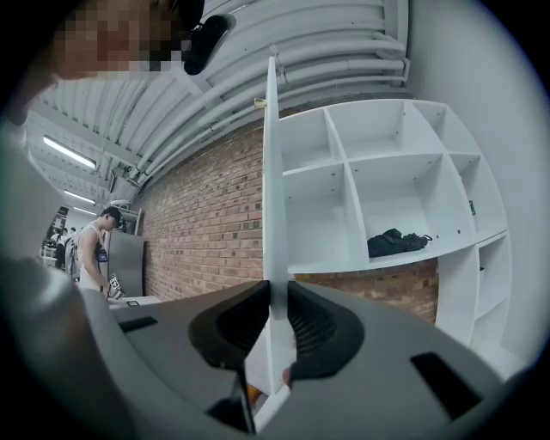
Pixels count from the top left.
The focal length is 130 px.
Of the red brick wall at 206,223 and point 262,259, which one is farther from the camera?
Farther: the red brick wall at 206,223

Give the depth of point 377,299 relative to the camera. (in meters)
Close to 0.462 meters.

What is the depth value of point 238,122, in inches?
Point 238,122 sits about 46.6 inches away.

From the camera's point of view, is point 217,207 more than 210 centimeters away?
nope

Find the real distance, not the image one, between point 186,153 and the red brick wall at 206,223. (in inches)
Roughly 48.5 inches.

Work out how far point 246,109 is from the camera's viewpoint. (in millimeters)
Approximately 951 millimeters.

